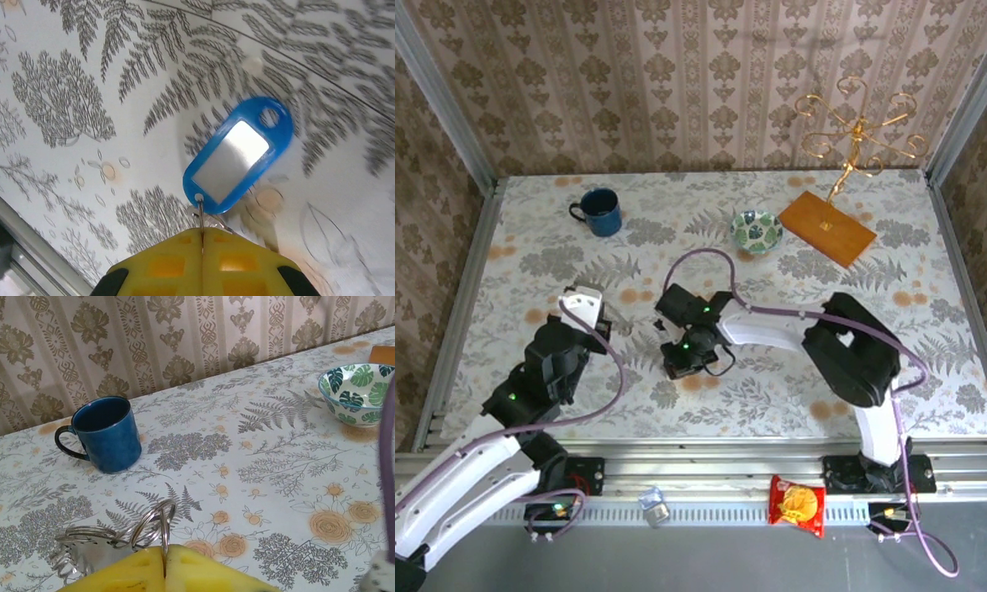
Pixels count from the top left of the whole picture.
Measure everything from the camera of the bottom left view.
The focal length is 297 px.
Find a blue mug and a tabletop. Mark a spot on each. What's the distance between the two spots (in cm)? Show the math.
Blue mug: at (105, 433), depth ≈ 39.5 cm
Tabletop: at (257, 467), depth ≈ 40.0 cm
Offset in the image plane ≈ 20.9 cm
Depth offset = 40.0 - 39.5 = 0.5 cm
Straight-line distance = √(offset in the image plane² + depth offset²) = √(20.9² + 0.5²) = 20.9 cm
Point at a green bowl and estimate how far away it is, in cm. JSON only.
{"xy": [356, 391], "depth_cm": 45.0}
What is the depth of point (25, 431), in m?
0.61
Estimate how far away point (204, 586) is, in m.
0.07
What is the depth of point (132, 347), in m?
0.57
